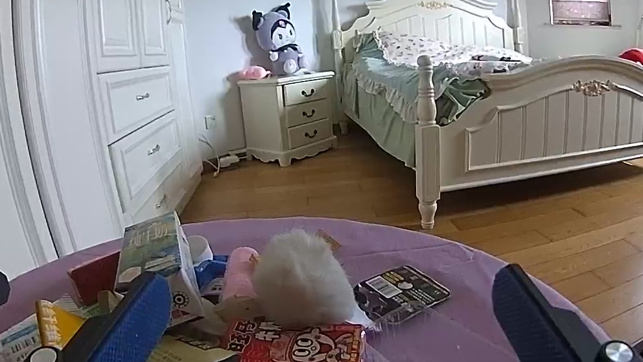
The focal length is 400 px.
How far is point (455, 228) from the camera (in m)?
1.595
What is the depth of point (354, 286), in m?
0.318
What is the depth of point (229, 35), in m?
2.730
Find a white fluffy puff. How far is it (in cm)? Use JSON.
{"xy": [300, 279], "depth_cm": 22.6}
